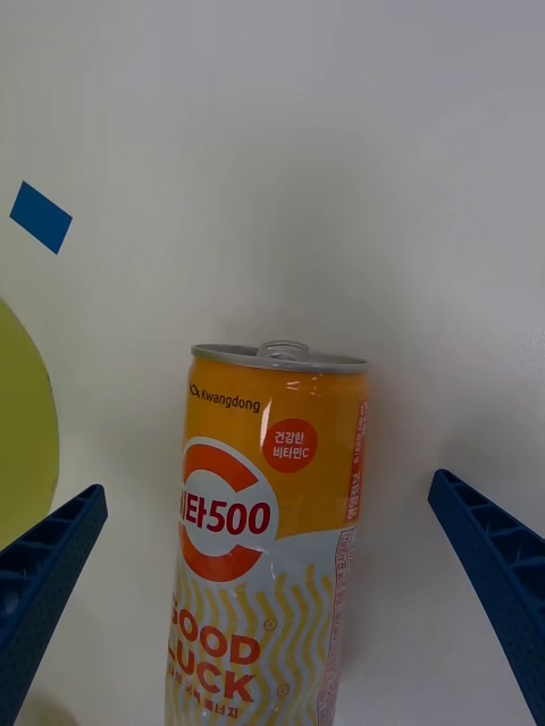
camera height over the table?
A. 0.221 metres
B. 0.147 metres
B
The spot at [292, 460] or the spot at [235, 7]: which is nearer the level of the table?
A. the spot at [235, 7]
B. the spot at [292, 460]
A
